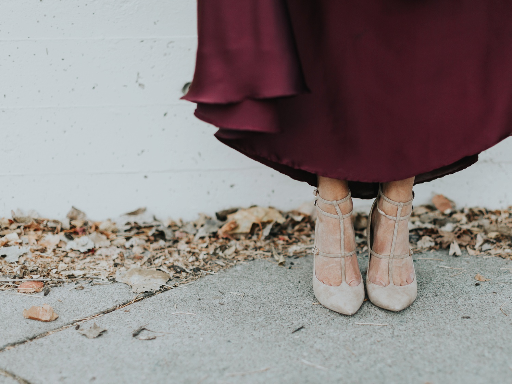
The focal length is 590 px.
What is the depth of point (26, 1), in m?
1.141
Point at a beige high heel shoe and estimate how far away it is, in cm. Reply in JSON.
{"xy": [341, 291], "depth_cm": 87.6}
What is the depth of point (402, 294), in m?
0.878
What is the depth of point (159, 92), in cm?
121.6
